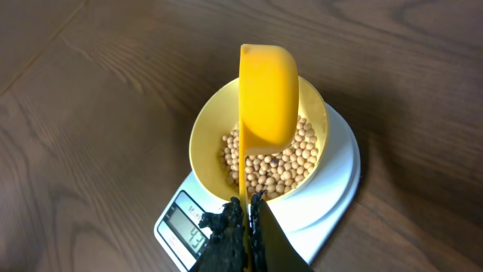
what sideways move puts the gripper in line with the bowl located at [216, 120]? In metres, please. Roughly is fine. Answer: From here, 0.02 metres to the left.
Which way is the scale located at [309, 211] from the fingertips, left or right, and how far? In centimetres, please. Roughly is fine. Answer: Roughly 6 centimetres to the right.
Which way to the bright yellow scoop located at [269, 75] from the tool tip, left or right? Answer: That's right.
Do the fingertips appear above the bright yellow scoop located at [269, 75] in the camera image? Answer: No.
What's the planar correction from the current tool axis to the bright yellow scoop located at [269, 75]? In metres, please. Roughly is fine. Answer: The gripper should go 0.01 metres to the right and 0.05 metres up.
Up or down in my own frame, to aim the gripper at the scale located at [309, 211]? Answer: In the gripper frame, pointing straight at the scale located at [309, 211] requires the gripper to move down.
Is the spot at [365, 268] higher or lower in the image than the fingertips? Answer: In the image, the spot at [365, 268] appears lower than the fingertips.
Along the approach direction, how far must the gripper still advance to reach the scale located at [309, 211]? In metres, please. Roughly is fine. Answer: 0.08 metres forward.
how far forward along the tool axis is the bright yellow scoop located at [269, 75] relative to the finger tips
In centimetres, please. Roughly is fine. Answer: 4 centimetres in the pointing direction.
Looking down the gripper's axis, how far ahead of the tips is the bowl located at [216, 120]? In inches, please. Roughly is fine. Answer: 6 inches in the pointing direction.
